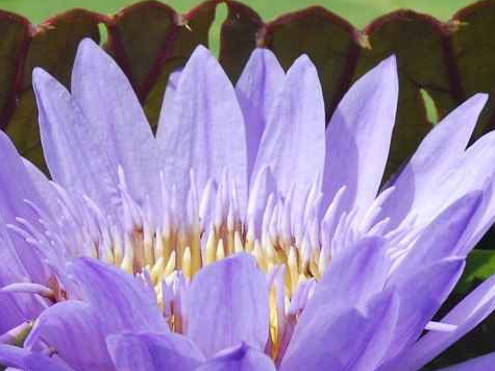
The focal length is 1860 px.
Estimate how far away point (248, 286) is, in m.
0.337
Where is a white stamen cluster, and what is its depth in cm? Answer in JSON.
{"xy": [198, 242], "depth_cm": 40.4}
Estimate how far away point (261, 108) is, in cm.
41.1
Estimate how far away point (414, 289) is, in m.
0.340
